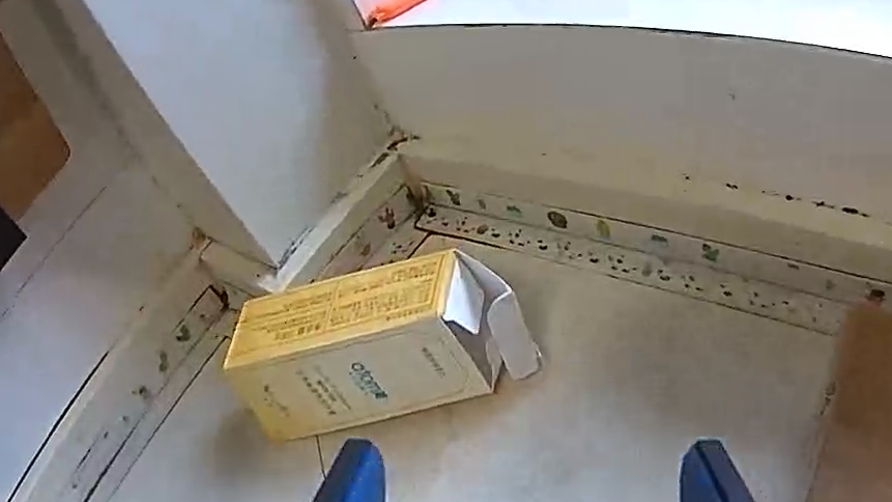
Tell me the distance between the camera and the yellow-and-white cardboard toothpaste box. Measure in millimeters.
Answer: Around 238 millimetres
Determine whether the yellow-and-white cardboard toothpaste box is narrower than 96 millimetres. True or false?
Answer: True
